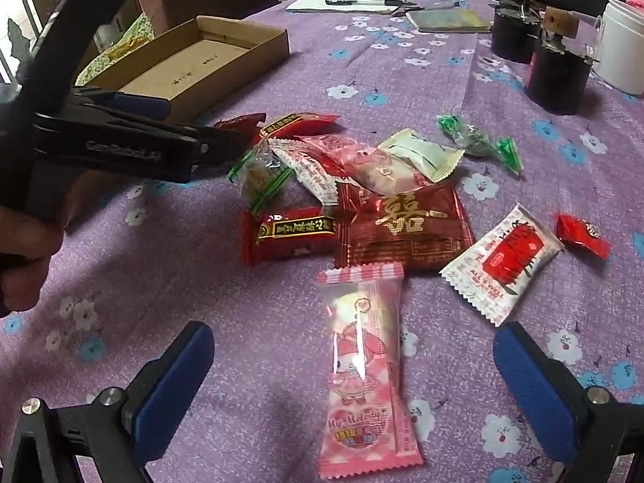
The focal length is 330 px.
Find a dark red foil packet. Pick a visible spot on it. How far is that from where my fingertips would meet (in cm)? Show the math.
Where the fingertips would meet: at (357, 317), depth ≈ 12.9 cm
Dark red foil packet: at (421, 229), depth ≈ 16.2 cm
Forward = object depth - fingertip depth = 16.2 - 12.9 = 3.3 cm
Right of the fingertips ≈ 3.2 cm
Down from the fingertips ≈ -3.5 cm
Distance = √(forward² + right² + down²) = √(3.3² + 3.2² + (-3.5)²) = 5.8 cm
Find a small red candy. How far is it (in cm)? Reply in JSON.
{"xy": [579, 232], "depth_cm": 15.7}
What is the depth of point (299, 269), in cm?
17.5
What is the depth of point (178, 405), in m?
0.075
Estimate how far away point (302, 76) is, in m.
0.306
